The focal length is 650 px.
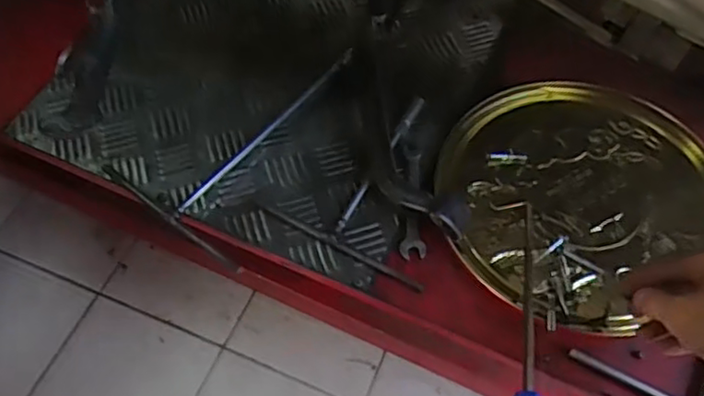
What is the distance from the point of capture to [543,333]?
20.29 inches

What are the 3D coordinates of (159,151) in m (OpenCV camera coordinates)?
(-0.187, -0.045, 0.636)

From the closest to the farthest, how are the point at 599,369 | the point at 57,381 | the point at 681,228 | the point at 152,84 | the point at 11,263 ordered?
the point at 599,369 → the point at 681,228 → the point at 152,84 → the point at 57,381 → the point at 11,263

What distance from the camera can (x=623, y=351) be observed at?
0.52 meters

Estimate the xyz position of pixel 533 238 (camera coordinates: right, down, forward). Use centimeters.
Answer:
(15.8, 3.5, 57.0)

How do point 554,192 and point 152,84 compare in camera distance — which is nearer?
point 554,192

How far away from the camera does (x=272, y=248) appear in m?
0.58

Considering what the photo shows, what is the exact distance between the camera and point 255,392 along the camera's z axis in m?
0.84

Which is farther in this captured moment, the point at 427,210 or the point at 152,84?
the point at 152,84

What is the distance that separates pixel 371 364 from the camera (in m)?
0.84

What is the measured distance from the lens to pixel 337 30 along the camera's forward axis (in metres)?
0.74

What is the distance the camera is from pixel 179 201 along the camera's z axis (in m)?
0.60

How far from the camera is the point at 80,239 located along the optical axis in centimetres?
96.9

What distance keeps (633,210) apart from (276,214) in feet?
1.06

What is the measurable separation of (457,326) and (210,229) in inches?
9.25

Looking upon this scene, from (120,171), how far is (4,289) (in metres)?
0.43

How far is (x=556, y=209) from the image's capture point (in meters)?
0.59

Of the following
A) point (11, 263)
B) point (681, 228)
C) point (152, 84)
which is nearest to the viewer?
point (681, 228)

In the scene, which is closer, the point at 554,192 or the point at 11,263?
the point at 554,192

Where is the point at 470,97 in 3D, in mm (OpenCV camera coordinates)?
(120, -103, 663)

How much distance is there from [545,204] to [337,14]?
331 mm

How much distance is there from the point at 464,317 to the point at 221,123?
30.7 centimetres

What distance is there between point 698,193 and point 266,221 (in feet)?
1.28
